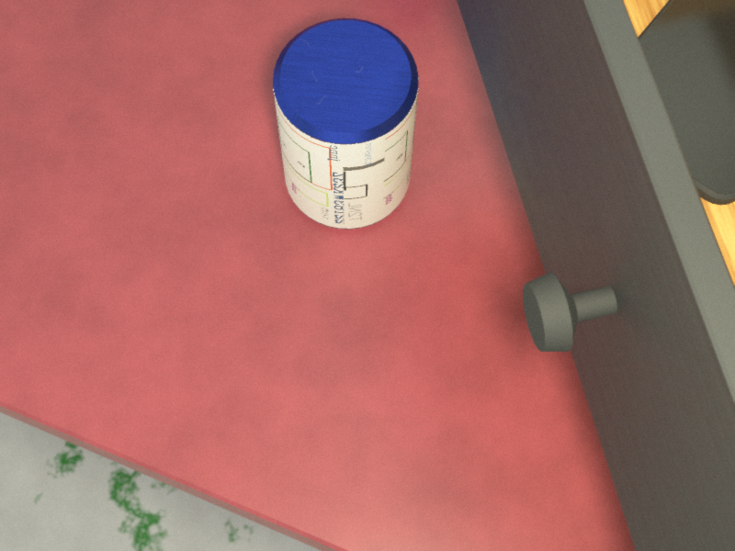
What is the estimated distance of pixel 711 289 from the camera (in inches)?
12.41

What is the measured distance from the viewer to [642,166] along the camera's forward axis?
0.333 meters

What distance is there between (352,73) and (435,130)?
0.124m

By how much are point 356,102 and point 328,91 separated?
1.5cm

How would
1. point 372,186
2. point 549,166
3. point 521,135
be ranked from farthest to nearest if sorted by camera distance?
point 372,186 → point 521,135 → point 549,166

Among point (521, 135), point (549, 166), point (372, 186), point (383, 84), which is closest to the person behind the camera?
point (549, 166)

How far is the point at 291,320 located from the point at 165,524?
2.962ft

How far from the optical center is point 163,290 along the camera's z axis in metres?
0.646

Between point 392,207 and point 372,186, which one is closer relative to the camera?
point 372,186

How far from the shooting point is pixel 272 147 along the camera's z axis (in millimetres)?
681

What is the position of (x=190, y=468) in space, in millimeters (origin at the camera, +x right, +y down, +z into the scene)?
(-95, 103, 607)

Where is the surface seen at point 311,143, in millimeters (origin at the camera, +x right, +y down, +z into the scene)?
(-28, -66, 570)

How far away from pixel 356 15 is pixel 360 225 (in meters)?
0.149

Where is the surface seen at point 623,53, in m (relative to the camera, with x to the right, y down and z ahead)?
(0.077, -0.067, 0.344)

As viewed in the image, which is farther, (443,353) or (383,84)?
(443,353)

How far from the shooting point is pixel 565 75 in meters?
0.387

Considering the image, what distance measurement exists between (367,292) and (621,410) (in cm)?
25.8

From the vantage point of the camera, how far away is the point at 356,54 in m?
0.577

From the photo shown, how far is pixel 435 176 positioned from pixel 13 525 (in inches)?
39.61

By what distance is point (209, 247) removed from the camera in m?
0.656

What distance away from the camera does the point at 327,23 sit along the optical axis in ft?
1.915

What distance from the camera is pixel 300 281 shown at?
648mm
